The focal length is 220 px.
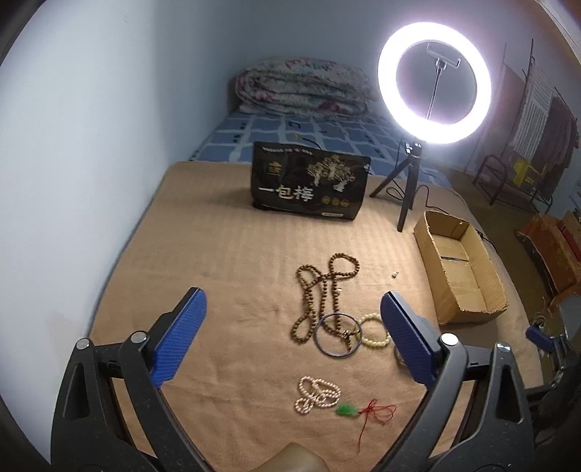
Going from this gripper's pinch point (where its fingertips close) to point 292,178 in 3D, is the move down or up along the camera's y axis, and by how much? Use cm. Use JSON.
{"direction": "up", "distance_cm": 13.6}

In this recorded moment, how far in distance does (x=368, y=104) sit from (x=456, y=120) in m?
0.829

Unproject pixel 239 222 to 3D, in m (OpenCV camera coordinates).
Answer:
(-0.105, -0.013, 0.444)

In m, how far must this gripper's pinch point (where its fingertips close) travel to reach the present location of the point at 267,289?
0.226

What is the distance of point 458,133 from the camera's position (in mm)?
346

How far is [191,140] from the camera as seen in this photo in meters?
0.663

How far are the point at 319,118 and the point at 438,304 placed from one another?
3.426ft

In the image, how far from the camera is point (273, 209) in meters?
0.485

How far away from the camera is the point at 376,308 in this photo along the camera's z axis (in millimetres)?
332

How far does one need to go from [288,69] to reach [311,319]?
42.30 inches

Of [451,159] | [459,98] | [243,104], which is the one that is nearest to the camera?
[459,98]

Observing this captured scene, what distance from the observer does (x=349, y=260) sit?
0.404m

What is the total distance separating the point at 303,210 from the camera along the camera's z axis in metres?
0.474

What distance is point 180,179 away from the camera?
1.721ft

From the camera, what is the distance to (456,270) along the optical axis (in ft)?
1.302

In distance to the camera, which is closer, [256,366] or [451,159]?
[256,366]

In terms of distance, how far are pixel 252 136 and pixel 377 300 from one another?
74.4cm

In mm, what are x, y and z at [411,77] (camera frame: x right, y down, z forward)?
(230, -290, 309)

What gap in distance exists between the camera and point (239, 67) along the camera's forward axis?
1.046 m

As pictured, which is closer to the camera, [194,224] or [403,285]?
[403,285]

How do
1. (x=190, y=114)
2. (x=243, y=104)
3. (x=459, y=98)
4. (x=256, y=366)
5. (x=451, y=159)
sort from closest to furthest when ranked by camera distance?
(x=256, y=366), (x=459, y=98), (x=190, y=114), (x=243, y=104), (x=451, y=159)

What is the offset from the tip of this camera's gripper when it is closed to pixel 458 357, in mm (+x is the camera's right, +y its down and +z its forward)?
(59, 10, -78)

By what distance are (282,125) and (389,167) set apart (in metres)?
0.501

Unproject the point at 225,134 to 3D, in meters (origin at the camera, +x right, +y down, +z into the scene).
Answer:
(-0.270, -0.391, 0.835)

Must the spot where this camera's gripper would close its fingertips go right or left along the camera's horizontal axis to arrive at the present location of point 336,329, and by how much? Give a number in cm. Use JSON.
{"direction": "right", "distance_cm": 6.7}

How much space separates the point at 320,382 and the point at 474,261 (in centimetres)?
44.8

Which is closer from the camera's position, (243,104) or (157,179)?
(157,179)
